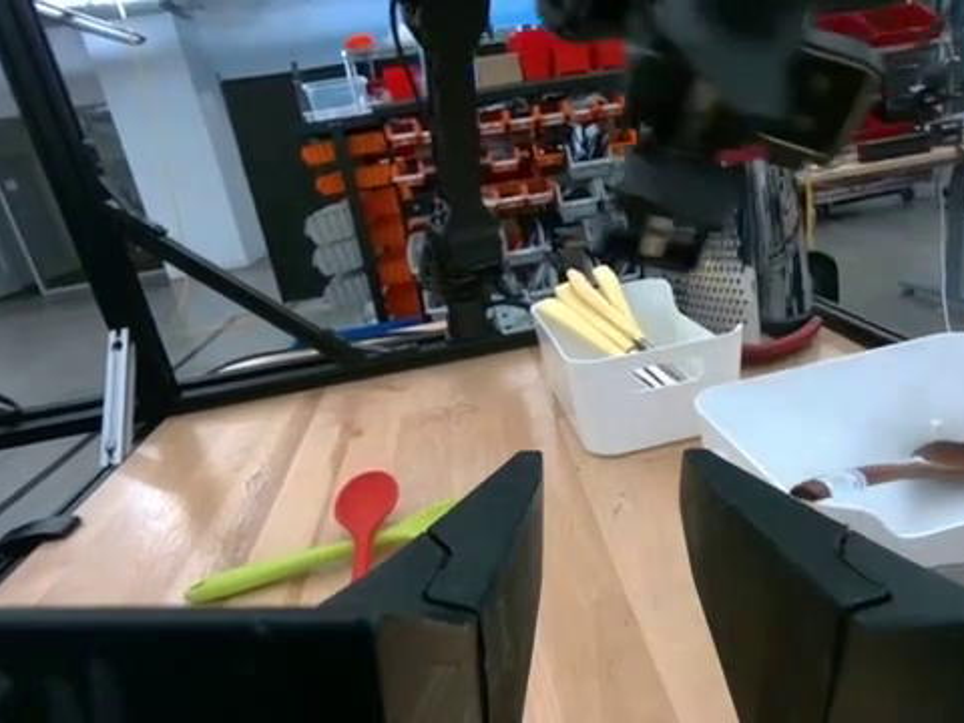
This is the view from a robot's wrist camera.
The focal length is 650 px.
> Suppose the image is mirrored so that its left and right trade places. Is the green spatula at (252, 575) then on the left or right side?
[a] left
[b] right
[b] right
> If you number the objects in this photo along a horizontal line so that the red spoon at (368, 495) gets a smaller number than the brown wooden spoon at (948, 460), do you start counting from the left or right?
[a] left
[b] right
[a] left
> Someone behind the camera is looking at the red spoon at (368, 495). Which way should they turn their head to see the brown wooden spoon at (948, 460), left or right?
[a] right
[b] left
[a] right
